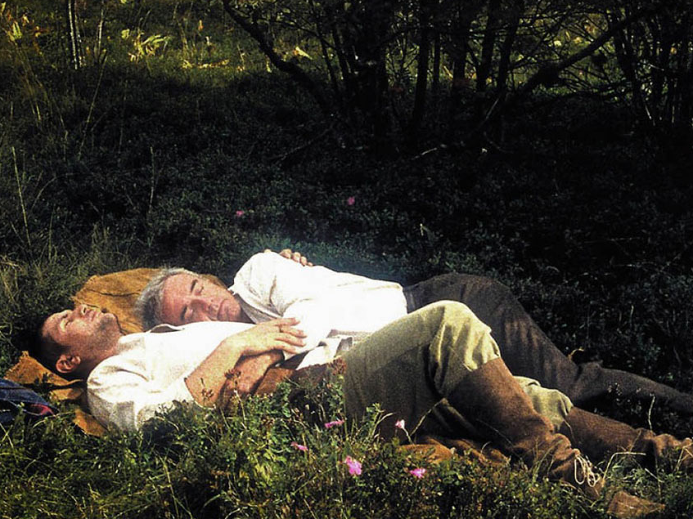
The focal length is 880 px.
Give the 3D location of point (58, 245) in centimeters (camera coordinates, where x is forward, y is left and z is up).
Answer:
(613, 200, 10)

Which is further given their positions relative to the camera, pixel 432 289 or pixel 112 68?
pixel 112 68

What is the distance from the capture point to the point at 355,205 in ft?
20.8

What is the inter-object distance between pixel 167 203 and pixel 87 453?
2.71m

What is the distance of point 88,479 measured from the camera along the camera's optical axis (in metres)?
3.88

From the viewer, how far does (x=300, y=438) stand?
150 inches

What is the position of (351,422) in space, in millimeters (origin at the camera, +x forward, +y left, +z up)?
(4003, -22, -737)

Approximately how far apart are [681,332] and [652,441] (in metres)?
1.22

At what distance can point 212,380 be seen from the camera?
4.05 metres

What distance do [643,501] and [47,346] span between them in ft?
9.56

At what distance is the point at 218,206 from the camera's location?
6.31 metres

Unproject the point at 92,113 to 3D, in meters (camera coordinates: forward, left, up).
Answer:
(8.08, 2.32, 1.34)

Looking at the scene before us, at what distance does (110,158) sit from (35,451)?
3779 millimetres

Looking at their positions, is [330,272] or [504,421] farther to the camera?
[330,272]

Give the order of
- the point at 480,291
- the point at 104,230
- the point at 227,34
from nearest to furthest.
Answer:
the point at 480,291 → the point at 104,230 → the point at 227,34

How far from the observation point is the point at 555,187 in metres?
6.52

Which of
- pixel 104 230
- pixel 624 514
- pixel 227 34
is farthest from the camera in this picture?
pixel 227 34

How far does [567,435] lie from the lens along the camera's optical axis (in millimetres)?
4157

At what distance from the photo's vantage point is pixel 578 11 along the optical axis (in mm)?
6695

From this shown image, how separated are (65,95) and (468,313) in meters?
5.68

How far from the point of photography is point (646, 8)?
21.0 feet

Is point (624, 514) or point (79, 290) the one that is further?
point (79, 290)

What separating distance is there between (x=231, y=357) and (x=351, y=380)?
22.3 inches
